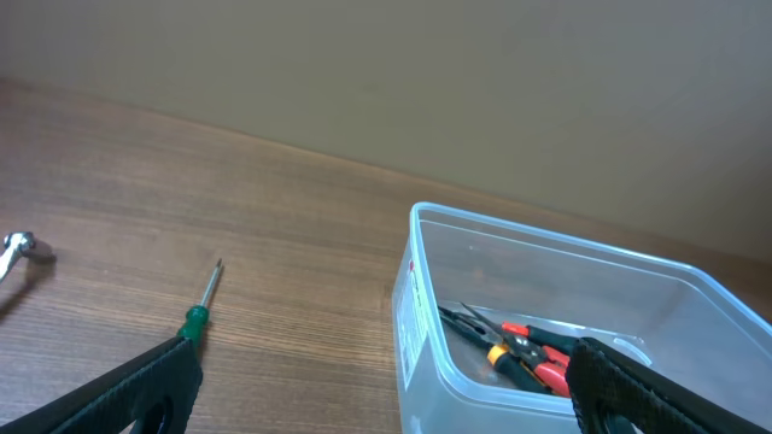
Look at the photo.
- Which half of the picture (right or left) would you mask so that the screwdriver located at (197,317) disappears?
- left
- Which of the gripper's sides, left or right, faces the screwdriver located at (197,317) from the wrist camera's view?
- left
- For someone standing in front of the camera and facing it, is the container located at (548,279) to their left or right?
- left
